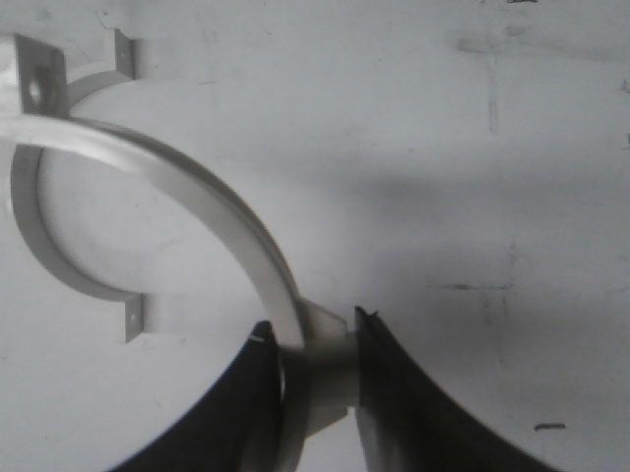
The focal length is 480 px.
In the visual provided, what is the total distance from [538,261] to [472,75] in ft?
0.328

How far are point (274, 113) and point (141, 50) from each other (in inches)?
2.98

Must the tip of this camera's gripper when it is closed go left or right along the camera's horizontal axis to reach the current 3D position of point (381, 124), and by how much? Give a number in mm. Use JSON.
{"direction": "right", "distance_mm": 33}

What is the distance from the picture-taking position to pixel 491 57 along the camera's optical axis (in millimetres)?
246

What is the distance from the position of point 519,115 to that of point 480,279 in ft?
0.279

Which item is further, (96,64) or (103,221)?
(103,221)

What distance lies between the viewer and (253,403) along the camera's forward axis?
80 mm

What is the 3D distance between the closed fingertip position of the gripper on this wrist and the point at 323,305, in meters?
0.136

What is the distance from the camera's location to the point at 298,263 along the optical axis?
25.2 cm

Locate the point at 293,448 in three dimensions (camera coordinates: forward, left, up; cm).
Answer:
(10.2, 0.4, -4.7)

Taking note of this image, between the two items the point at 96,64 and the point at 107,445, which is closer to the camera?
the point at 96,64

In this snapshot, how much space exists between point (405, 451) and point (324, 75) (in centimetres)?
21.2

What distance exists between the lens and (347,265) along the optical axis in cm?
25.1

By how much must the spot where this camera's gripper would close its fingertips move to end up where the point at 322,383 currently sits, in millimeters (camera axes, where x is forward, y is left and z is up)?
(-13, 1, -2)

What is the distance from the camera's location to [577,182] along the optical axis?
246mm

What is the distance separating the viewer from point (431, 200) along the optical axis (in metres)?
0.249

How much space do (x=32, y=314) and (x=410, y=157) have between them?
0.214 m

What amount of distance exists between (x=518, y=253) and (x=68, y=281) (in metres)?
0.227

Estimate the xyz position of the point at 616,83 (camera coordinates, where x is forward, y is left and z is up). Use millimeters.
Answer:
(243, -152, 71)

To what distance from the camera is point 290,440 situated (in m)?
0.102

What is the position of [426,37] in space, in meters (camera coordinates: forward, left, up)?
(0.247, -0.058, 0.095)

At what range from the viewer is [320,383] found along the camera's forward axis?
103 millimetres

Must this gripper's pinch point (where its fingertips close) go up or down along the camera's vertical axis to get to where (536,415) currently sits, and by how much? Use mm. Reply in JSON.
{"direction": "down", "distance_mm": 66}

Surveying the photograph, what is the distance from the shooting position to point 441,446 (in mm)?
65
